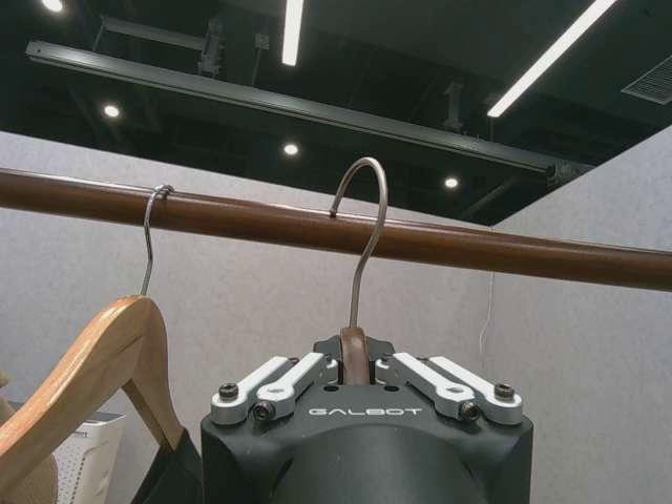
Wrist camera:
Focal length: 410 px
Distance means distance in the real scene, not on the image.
Question: how far away is pixel [538, 256] from pixel [434, 189]
Answer: 4.64 m

Question: Along the viewing direction, how far away is pixel [434, 189]?
Answer: 4.69 m

Question: Tell me the depth offset from pixel [438, 319] to pixel [232, 55].
Answer: 1.75 m

Question: distance from camera to pixel [538, 256]?
Answer: 0.24 m

Question: Is pixel [617, 68] more in the foreground than pixel [16, 238]? Reply YES or NO.
Answer: NO

